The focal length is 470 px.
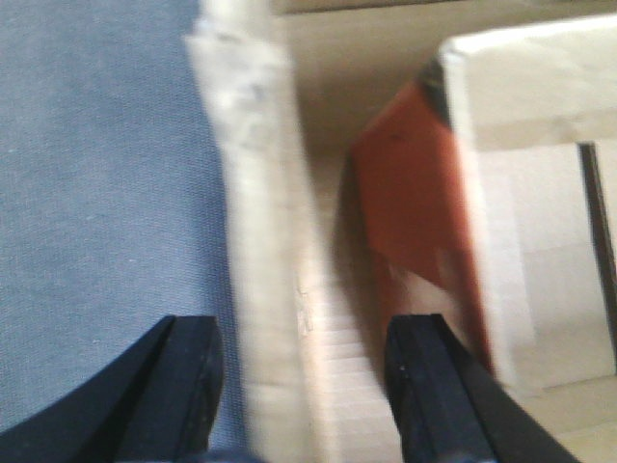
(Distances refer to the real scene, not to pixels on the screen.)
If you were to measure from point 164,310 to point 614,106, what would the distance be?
8.87 inches

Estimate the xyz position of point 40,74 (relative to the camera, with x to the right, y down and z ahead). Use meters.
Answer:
(-0.141, -0.074, 0.264)

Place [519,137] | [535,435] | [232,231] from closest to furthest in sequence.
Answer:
1. [535,435]
2. [519,137]
3. [232,231]

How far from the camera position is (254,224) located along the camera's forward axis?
10.8 cm

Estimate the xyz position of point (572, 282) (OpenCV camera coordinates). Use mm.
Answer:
(152, 40, 265)

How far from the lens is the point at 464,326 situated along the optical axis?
0.388ft

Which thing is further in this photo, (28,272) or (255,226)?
(28,272)

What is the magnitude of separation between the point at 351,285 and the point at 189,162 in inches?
4.44

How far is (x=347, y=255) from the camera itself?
0.265 meters

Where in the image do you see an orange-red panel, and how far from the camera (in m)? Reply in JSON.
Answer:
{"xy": [404, 193], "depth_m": 0.158}

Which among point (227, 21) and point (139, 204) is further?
point (139, 204)

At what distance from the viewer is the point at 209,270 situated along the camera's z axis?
0.868 feet

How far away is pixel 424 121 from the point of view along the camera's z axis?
0.121 m

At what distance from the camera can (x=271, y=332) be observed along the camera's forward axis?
0.122 m

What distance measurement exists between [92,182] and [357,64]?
0.161 metres

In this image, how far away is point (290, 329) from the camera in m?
0.126

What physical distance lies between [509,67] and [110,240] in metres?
0.221

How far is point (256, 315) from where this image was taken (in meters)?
0.123
